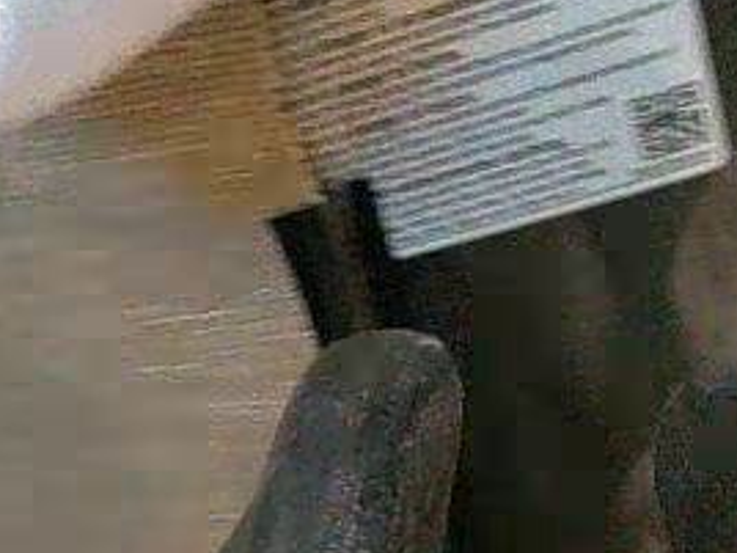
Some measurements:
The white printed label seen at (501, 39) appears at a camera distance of 15.2 cm.
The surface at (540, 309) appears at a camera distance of 17.5 cm.
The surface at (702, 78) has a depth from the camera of 15.4 cm.
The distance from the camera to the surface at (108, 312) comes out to 17.5 cm.
